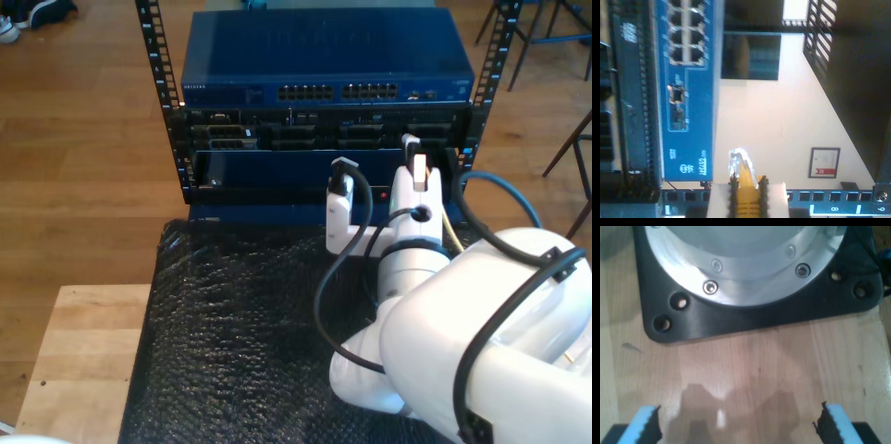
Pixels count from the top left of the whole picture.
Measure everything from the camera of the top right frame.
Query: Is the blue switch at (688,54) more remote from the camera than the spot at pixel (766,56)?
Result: No
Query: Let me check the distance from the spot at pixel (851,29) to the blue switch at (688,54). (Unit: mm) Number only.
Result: 219
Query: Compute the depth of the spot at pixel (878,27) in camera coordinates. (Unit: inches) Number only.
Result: 14.0
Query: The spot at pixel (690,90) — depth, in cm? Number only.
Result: 31.3
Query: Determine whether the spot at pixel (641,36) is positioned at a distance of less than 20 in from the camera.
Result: Yes
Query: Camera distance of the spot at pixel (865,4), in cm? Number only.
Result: 39.0
